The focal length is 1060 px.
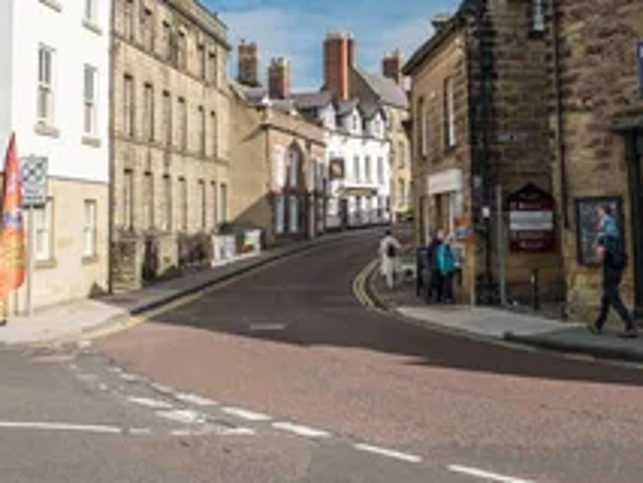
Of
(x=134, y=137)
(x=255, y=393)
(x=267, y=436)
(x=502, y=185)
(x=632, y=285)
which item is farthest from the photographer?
(x=134, y=137)

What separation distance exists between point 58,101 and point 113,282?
6206mm

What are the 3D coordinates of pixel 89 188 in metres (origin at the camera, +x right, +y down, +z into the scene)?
(-6.01, -1.38, 27.11)

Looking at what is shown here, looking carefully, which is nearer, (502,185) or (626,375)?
(626,375)

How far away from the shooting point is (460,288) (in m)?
26.9

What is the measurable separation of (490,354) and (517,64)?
36.1ft

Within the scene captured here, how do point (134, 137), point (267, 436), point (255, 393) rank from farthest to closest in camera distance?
1. point (134, 137)
2. point (255, 393)
3. point (267, 436)

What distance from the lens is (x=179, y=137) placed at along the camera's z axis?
121 ft

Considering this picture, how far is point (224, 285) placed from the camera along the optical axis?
33076mm

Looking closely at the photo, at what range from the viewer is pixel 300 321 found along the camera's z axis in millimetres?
22126

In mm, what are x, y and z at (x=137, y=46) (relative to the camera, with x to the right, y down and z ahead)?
(-5580, -5883, 31325)

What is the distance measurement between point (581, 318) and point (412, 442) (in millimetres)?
11770

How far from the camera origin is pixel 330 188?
73.2m

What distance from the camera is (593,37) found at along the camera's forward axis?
20494mm

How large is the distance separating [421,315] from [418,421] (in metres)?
12.5

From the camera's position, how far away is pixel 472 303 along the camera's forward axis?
25561 millimetres

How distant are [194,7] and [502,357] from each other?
85.5ft

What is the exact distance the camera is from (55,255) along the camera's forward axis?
2477 cm

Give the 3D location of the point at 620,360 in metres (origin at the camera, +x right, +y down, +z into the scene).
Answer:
(4.34, 1.68, 16.09)

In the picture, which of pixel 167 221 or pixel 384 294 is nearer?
pixel 384 294

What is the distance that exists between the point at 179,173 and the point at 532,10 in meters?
15.1

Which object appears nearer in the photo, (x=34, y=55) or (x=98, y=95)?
(x=34, y=55)

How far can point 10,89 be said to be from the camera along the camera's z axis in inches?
851
